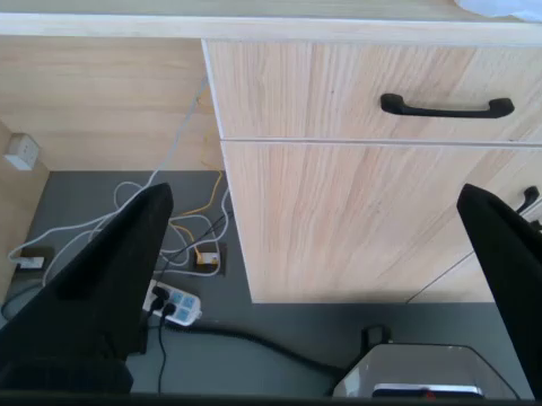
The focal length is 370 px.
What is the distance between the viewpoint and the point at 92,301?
8.6cm

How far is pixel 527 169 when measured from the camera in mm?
447

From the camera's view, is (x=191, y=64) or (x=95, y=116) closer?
(x=191, y=64)

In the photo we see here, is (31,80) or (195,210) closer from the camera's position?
(31,80)

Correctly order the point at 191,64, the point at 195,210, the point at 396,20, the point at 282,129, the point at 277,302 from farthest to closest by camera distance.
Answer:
the point at 195,210
the point at 277,302
the point at 191,64
the point at 282,129
the point at 396,20

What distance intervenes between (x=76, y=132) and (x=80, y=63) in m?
0.255

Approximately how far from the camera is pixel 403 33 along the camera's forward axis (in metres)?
0.283

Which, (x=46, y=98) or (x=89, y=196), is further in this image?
(x=89, y=196)

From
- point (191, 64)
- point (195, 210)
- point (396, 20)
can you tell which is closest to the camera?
point (396, 20)

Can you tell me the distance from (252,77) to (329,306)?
0.844 metres

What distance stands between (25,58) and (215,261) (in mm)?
655

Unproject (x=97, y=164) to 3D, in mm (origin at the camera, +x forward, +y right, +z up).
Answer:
(1189, -527, 120)

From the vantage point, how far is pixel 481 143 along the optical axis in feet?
1.328

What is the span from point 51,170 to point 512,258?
1.350 metres

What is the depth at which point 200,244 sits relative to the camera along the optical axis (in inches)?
43.60

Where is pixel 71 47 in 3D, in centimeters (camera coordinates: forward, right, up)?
(85.6, -43.4, 34.0)

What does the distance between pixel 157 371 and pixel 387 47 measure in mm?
945

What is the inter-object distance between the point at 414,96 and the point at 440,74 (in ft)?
0.096

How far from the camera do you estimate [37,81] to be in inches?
36.04

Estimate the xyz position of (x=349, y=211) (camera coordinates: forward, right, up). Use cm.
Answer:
(54.5, 11.6, -1.2)

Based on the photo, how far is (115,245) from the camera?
0.102 m

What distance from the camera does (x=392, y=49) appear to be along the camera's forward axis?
0.301 m

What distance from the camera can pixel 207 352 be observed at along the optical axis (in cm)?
99.1
